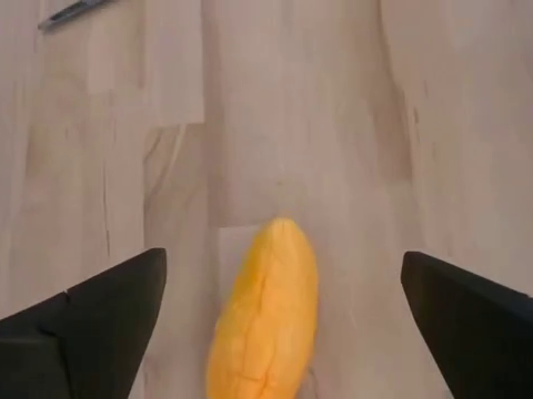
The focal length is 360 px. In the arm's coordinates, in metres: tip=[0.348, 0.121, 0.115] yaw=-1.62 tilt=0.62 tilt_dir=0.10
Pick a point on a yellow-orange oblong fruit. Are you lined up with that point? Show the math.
Yellow-orange oblong fruit: at (265, 316)
Spot straight below the gripper: (294, 276)
Error right in the image ≈ -0.014 m
Error up in the image ≈ -0.020 m
Image right, in the arm's axes = (cos(yaw), sin(yaw)) = (cos(-1.62), sin(-1.62)) = (-0.049, -0.999)
Image up, in the arm's axes = (-sin(yaw), cos(yaw)) = (0.999, -0.049)
Move = error right × image right + error up × image up = -0.014 × (-0.049, -0.999) + (-0.020) × (0.999, -0.049) = (-0.019, 0.015) m
Goal = tip + move = (0.348, 0.121) + (-0.019, 0.015) = (0.329, 0.136) m
Distance to move = √((-0.019)² + 0.015²) = 0.024 m
Lined up (within 0.02 m)? 0.024 ≥ 0.02, so no
